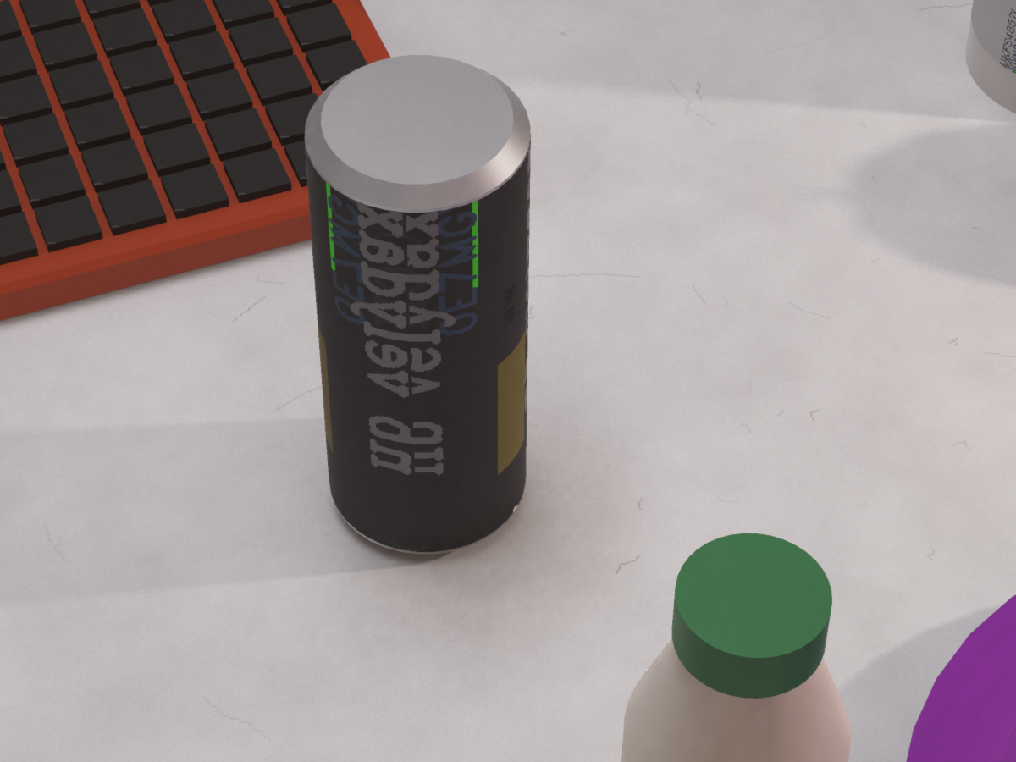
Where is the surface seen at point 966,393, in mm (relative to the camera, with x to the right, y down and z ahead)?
(128, 3, 734)

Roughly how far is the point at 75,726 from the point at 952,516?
0.781 feet

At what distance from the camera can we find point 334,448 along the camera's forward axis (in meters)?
0.679

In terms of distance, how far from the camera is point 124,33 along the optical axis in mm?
811

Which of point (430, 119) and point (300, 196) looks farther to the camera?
point (300, 196)

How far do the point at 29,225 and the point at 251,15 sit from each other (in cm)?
10.8

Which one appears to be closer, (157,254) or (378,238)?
(378,238)

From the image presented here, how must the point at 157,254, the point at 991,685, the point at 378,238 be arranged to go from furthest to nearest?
the point at 157,254 → the point at 991,685 → the point at 378,238

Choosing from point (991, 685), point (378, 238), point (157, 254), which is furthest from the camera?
point (157, 254)

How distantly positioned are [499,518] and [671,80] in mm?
192

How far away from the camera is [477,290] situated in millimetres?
622

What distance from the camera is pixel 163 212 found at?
0.757 metres

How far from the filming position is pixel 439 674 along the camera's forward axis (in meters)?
0.669

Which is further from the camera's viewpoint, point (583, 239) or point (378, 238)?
point (583, 239)

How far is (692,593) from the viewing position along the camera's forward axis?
19.68 inches

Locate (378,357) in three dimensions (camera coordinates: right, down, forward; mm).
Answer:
(-31, -6, 636)

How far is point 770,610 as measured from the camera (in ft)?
1.631

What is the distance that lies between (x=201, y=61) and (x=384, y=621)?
21.1 centimetres

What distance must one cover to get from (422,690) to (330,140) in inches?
5.82

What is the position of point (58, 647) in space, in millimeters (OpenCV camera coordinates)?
(-116, 68, 674)

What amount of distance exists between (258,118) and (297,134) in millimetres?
14

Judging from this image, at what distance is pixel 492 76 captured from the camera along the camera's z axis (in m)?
0.623

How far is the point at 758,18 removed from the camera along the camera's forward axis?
33.19 inches
